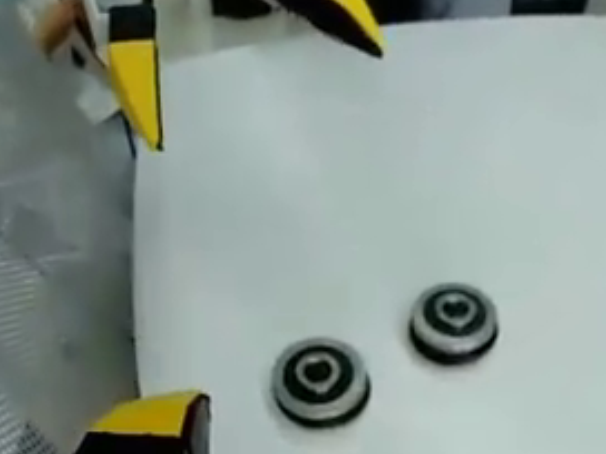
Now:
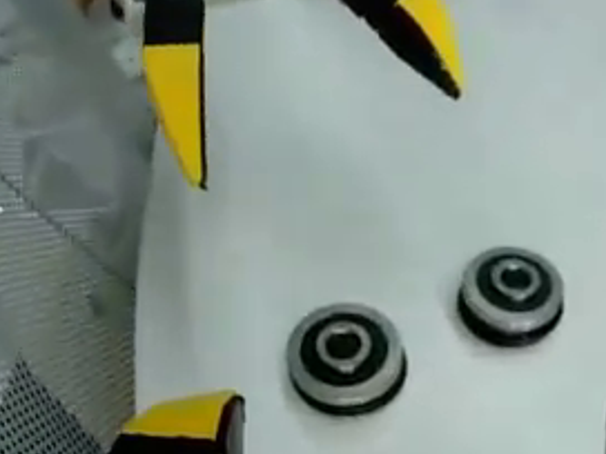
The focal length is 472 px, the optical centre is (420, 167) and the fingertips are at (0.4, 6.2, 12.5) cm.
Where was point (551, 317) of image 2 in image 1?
[487, 339]
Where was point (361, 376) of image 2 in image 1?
[333, 395]
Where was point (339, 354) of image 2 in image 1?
[315, 379]
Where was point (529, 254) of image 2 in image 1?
[468, 289]
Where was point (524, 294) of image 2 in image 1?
[463, 322]
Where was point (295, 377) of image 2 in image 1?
[278, 397]
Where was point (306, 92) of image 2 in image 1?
[264, 141]
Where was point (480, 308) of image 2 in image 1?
[426, 334]
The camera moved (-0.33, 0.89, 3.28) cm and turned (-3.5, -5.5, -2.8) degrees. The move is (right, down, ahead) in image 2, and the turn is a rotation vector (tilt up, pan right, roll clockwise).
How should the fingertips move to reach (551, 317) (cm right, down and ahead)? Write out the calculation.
Match in image 1: (487, 339)
Lens distortion: too large to triangulate
Depth ≈ 17.4 cm
Right of the camera ≈ 5.1 cm
Down from the camera ≈ 5.9 cm
Offset = (right, down, depth) − fingertips = (5.1, 5.9, 17.4) − (0.4, 6.2, 12.5) = (4.7, -0.3, 4.9) cm
If I closed now, would that point be between the fingertips? no
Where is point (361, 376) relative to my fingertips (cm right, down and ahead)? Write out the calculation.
Match in image 1: (333, 395)
Lens distortion: too large to triangulate
Depth ≈ 14.8 cm
Right of the camera ≈ -2.0 cm
Down from the camera ≈ 7.1 cm
Offset = (right, down, depth) − fingertips = (-2.0, 7.1, 14.8) − (0.4, 6.2, 12.5) = (-2.4, 0.9, 2.3) cm
If I closed now, would that point be between the fingertips? no
